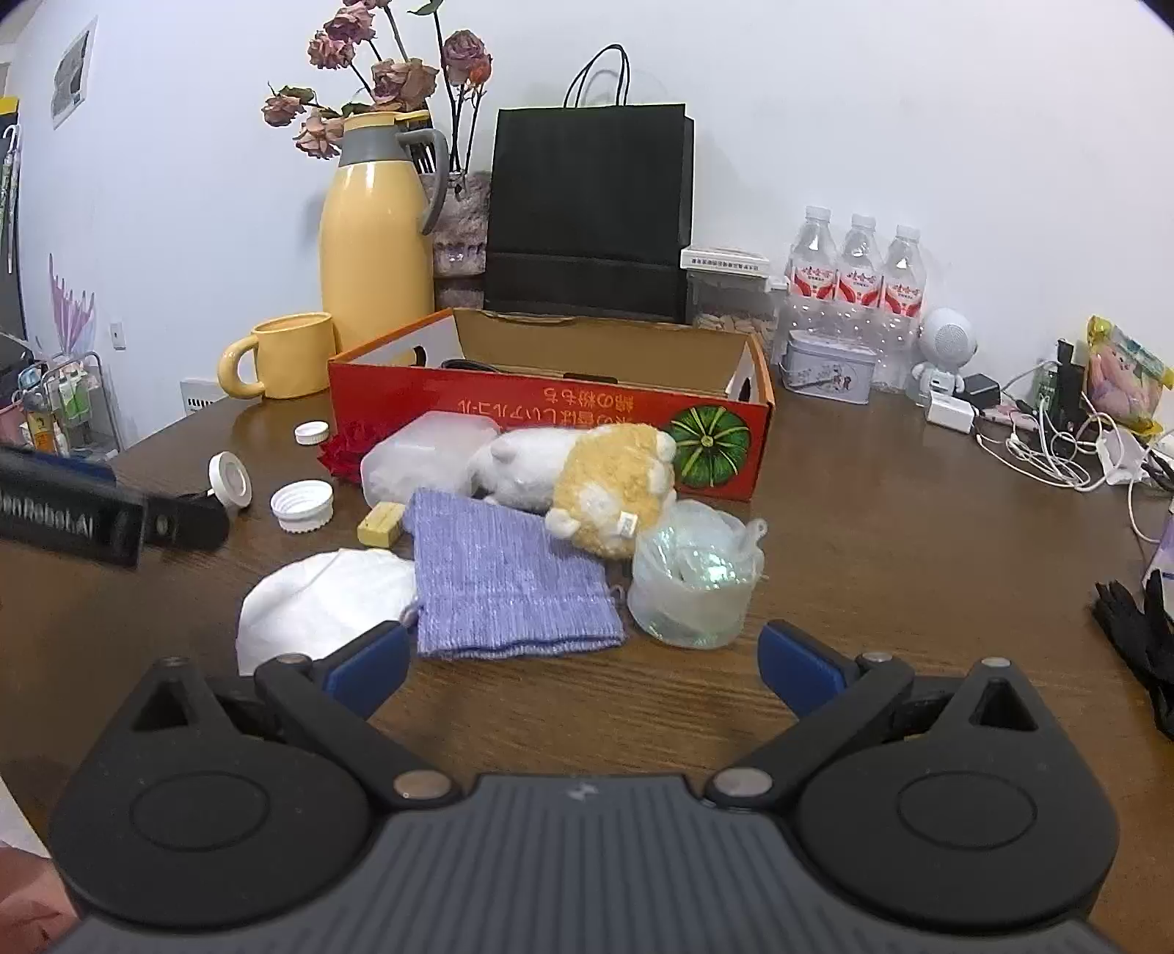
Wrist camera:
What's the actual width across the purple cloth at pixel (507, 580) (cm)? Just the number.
9.2
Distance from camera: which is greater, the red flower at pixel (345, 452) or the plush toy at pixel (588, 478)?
red flower
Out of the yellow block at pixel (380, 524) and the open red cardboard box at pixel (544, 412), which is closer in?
yellow block
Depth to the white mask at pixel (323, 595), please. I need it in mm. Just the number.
234
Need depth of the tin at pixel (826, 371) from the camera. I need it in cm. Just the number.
57.4
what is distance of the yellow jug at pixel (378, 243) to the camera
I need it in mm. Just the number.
530
